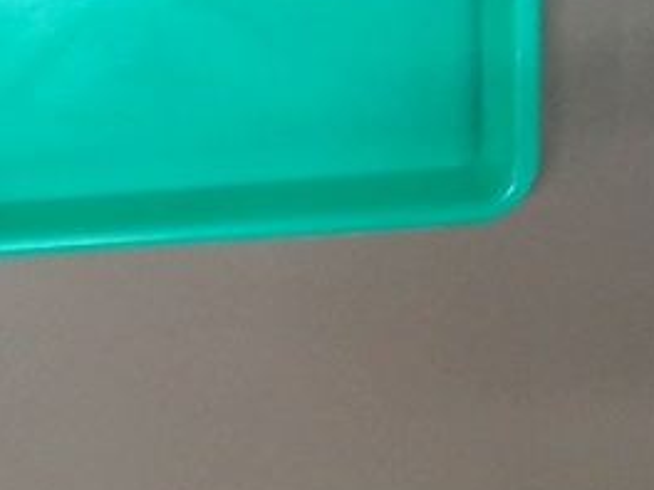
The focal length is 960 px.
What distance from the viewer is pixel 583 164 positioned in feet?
1.552

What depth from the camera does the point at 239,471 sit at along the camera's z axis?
539mm

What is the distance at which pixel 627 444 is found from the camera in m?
0.541

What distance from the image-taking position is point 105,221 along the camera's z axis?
458 millimetres

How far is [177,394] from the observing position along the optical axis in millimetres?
518

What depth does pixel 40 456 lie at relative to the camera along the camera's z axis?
1.741 feet

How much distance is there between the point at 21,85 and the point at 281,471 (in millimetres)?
253

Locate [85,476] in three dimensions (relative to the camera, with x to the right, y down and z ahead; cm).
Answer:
(-13.6, 13.0, 53.7)

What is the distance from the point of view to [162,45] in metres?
0.439

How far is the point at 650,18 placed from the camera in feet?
1.460

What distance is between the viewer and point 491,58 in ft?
1.443

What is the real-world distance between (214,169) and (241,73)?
0.050 m

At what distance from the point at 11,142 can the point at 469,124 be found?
220mm

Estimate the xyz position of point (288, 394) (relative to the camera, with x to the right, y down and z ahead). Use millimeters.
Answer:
(-21, 80, 520)

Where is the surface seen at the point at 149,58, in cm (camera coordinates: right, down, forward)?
(-8.3, -8.7, 44.1)

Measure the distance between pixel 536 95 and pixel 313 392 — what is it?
19.8cm

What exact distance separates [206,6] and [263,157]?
0.253 feet

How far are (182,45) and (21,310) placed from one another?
0.543 feet
